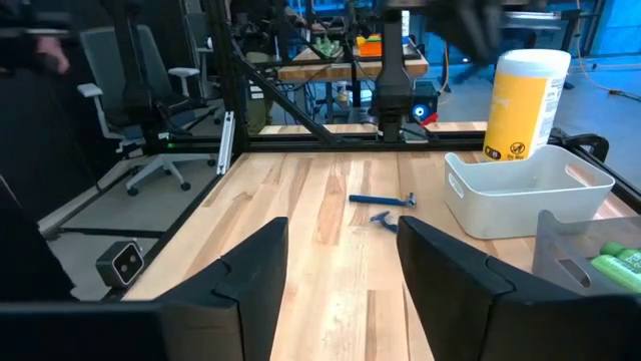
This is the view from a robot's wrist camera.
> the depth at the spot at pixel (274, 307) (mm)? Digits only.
87
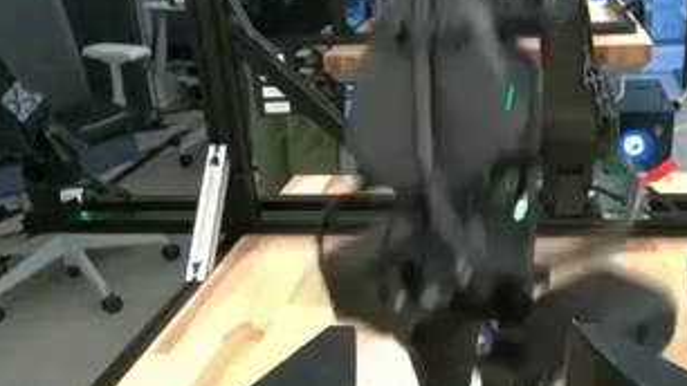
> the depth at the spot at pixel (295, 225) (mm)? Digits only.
825
